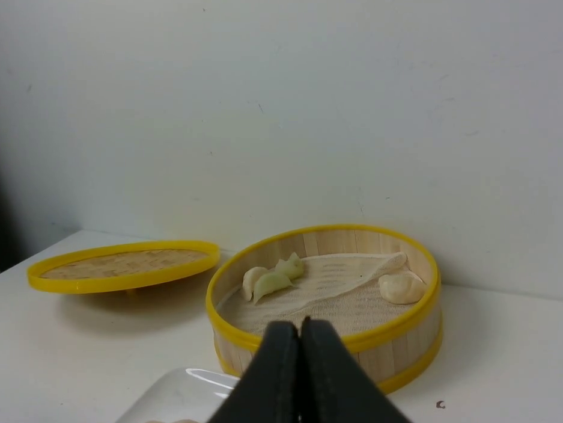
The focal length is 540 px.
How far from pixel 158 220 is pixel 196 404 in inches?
17.85

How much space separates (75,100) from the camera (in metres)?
0.918

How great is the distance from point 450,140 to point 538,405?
0.285 metres

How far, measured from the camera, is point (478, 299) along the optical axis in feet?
2.108

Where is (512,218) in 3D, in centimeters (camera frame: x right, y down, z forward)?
(25.7, 0.8, 61.0)

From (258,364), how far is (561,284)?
0.610 meters

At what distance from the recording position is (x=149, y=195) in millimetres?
925

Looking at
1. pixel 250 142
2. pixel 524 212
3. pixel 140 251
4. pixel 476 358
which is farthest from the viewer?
pixel 140 251

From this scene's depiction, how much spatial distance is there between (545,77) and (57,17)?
0.706 meters

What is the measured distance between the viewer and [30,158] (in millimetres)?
1065

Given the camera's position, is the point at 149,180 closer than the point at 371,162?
No

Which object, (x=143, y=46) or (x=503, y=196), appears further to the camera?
(x=143, y=46)

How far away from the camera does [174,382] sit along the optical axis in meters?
0.565

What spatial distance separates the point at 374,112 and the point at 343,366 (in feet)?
1.897

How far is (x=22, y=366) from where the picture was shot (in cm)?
66.7

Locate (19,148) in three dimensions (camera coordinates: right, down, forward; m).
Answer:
(-0.512, -0.123, 1.071)

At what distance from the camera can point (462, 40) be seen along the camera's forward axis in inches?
22.06

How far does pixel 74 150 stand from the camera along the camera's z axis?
0.981m

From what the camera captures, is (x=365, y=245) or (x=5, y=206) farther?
(x=5, y=206)

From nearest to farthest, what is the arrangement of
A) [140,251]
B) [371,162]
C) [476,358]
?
[476,358] → [371,162] → [140,251]

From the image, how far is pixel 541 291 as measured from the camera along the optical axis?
62.7cm

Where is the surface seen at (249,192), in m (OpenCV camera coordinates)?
(-0.048, -0.028, 0.801)

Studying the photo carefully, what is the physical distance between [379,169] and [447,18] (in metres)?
0.189
